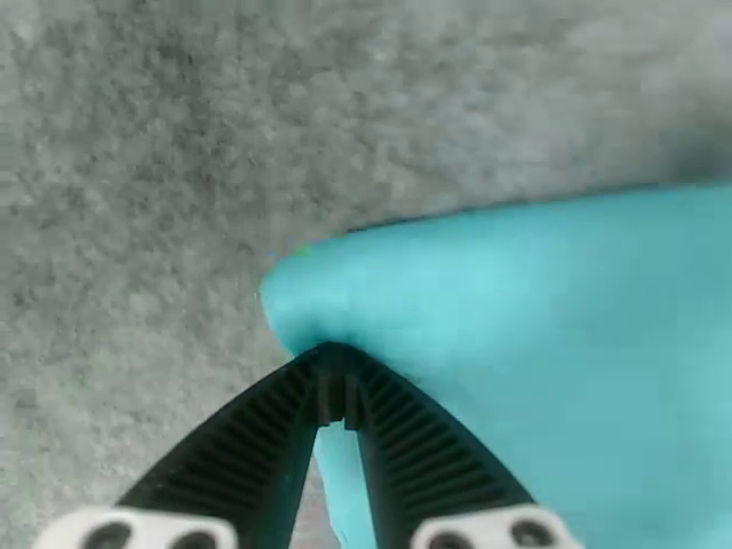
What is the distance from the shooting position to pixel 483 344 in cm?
12.6

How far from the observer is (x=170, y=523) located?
7.3 cm

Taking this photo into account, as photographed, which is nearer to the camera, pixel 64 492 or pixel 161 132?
pixel 161 132

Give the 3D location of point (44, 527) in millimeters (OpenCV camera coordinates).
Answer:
(-115, 87, 177)

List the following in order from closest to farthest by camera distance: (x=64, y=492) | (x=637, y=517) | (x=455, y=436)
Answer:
(x=455, y=436), (x=637, y=517), (x=64, y=492)

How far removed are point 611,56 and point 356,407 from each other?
0.308ft

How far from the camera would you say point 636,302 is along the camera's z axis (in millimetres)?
121

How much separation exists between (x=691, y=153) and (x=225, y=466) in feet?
0.392

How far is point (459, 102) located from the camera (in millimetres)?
115

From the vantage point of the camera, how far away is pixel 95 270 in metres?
0.135

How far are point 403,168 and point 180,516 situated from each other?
0.083m

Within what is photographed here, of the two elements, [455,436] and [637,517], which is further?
[637,517]

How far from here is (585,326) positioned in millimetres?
124

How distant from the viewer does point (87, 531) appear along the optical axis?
7.0 cm

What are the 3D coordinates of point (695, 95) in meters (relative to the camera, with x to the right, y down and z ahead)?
(0.071, -0.040, 0.114)

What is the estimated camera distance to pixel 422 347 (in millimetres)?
127

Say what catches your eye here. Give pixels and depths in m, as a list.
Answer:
- teal shirt (549, 366): 0.128 m

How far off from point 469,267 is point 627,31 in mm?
60
